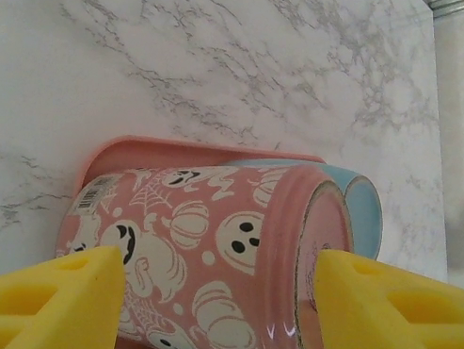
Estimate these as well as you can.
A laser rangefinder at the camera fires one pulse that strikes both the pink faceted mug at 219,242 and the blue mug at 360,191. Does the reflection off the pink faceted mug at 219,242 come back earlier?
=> yes
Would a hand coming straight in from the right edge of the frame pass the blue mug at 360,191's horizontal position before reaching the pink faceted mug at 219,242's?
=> yes
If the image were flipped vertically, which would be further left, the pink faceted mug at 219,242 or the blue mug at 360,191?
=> the pink faceted mug
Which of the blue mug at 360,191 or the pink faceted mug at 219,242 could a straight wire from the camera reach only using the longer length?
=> the blue mug
